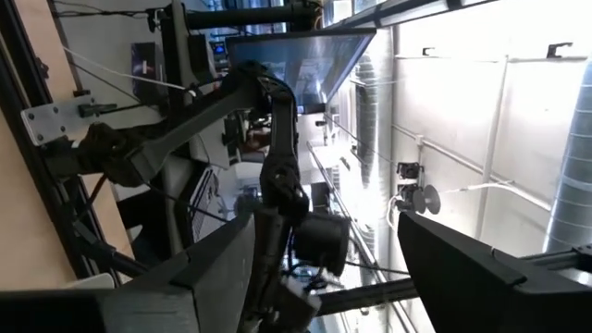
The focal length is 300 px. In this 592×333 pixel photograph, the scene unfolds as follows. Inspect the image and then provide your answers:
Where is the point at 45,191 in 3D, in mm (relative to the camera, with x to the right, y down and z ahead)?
(-375, 31, 440)

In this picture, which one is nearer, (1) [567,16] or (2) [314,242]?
(2) [314,242]

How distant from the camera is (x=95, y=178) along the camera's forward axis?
581 millimetres

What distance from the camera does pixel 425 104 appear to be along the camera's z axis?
3.713m

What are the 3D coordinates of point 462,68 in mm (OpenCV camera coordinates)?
(1667, -1028, 3027)

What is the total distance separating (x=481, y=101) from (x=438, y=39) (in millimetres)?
937

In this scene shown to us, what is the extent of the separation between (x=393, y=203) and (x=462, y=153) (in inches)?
56.48

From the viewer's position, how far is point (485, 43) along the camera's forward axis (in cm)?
269.8

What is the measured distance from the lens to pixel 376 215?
472.5 centimetres

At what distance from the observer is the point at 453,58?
3121 mm

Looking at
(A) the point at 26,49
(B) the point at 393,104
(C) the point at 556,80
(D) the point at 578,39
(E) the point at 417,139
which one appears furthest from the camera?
(B) the point at 393,104

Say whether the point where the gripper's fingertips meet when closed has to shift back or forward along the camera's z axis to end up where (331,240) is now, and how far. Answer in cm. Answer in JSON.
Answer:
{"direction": "forward", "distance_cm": 25.2}

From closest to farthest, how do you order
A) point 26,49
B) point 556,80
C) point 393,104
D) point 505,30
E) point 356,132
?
point 26,49 < point 556,80 < point 505,30 < point 393,104 < point 356,132

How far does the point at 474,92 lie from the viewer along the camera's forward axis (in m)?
2.911

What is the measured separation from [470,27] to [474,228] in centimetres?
200.4

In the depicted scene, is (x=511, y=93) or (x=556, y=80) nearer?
(x=556, y=80)

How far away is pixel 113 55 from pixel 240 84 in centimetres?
250.6

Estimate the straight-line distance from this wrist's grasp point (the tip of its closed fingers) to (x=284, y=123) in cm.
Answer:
39.3

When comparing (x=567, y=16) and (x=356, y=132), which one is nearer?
(x=567, y=16)

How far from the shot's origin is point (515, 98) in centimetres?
247.7

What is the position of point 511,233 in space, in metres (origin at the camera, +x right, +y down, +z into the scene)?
(1.937, 0.580, 2.701)

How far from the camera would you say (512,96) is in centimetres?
250.5

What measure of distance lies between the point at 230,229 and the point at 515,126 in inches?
121.39

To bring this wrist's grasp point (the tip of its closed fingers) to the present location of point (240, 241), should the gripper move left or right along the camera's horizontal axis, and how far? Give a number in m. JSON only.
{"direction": "left", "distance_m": 0.027}

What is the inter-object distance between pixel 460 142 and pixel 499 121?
0.564 meters

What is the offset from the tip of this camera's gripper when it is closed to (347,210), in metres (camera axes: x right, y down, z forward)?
(0.858, 0.701, 5.213)

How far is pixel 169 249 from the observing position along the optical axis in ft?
2.727
